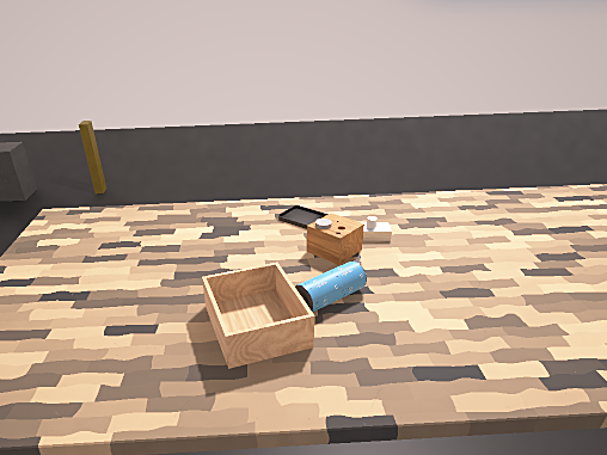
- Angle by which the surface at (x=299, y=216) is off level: 3°
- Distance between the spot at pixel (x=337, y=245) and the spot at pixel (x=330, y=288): 6.0 in
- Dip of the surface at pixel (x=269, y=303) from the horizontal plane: 0°
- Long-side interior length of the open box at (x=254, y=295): 6.0 in
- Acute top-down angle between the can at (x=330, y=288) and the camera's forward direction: 50°
